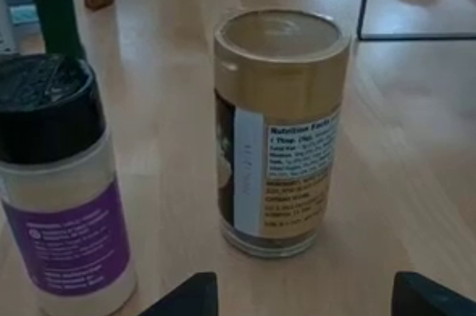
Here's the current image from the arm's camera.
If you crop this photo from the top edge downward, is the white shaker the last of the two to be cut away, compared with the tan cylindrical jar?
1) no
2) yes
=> 2) yes
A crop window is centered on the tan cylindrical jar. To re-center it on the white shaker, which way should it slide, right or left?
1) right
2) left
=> 2) left
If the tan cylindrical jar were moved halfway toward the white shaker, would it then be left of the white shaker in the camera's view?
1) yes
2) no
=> 2) no
